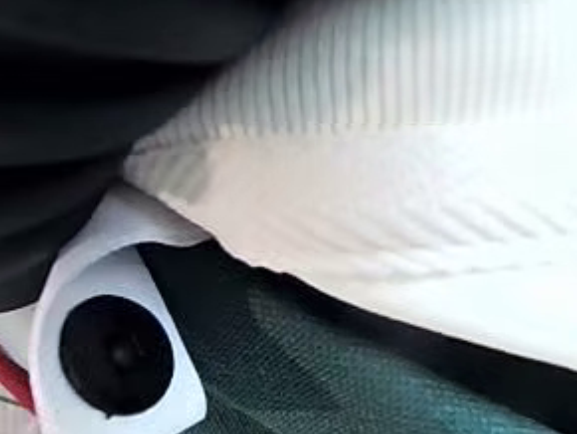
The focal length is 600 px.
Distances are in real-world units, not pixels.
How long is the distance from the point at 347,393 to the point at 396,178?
0.103 ft

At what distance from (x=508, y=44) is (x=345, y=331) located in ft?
0.13

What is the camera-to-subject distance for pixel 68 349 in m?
0.07

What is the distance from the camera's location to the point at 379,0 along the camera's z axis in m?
0.06

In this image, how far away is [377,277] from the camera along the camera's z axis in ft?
0.20

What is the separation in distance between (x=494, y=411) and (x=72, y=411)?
0.05 metres

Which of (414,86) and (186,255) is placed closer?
(414,86)

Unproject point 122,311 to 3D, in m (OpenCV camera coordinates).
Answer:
(-0.020, 0.012, 0.074)

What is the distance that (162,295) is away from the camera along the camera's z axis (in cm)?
7.9

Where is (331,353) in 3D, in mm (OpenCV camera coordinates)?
(6, 17, 75)

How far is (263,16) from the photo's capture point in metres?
0.06

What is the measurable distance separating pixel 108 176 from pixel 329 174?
24mm

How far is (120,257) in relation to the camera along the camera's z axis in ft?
0.24

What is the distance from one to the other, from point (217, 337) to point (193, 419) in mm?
11

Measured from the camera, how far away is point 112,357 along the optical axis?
74 millimetres

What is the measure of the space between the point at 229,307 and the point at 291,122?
2.9cm

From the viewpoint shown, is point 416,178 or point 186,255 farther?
point 186,255

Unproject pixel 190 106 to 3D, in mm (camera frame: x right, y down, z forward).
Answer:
(-10, -12, 64)

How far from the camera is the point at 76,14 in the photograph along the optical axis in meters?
0.05

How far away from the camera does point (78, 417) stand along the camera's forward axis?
72 mm
